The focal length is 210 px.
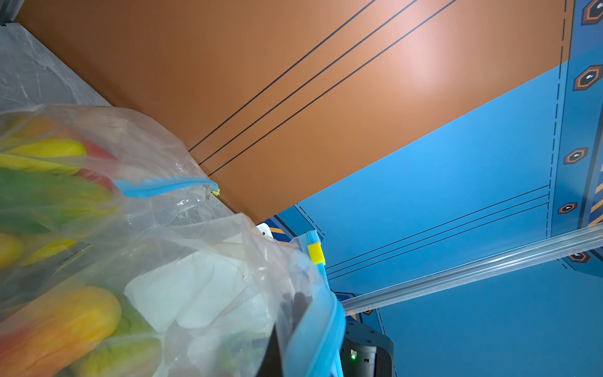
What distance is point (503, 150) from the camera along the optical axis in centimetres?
50.0

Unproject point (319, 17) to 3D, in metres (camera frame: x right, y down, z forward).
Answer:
(0.042, -0.266, 0.356)

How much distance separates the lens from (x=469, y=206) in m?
0.609

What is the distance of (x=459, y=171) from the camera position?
0.538m

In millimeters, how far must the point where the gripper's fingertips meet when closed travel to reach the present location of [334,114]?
417

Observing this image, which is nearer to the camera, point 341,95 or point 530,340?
point 341,95

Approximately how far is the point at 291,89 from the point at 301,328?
1.382ft

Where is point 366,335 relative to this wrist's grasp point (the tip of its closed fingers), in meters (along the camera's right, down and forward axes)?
(0.097, 0.139, 0.189)

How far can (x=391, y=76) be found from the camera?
40.9 centimetres

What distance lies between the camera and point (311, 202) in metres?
0.607

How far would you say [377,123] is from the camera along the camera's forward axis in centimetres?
46.6

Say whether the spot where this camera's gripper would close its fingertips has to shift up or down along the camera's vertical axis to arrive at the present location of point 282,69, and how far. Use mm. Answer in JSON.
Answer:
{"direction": "up", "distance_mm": 258}

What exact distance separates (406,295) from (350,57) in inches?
32.97

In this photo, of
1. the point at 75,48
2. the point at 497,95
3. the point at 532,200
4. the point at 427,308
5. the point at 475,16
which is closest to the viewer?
the point at 475,16

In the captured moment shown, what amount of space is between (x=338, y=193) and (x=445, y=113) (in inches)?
11.58

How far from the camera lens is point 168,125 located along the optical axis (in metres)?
0.469

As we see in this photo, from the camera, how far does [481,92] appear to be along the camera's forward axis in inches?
16.62

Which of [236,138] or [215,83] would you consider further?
[236,138]

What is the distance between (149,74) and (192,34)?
4.68 inches

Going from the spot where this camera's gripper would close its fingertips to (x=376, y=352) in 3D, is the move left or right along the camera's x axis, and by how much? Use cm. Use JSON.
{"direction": "right", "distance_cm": 10.0}

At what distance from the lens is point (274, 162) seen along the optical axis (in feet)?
1.730

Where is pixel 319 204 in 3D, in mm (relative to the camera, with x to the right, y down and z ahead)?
(72, 53, 614)

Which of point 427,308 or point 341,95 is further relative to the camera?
point 427,308

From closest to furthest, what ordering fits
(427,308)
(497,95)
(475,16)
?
(475,16) < (497,95) < (427,308)

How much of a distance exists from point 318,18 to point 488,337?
95.1 cm

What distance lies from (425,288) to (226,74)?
0.939m

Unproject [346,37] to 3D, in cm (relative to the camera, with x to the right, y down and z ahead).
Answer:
(9.1, -24.5, 37.3)
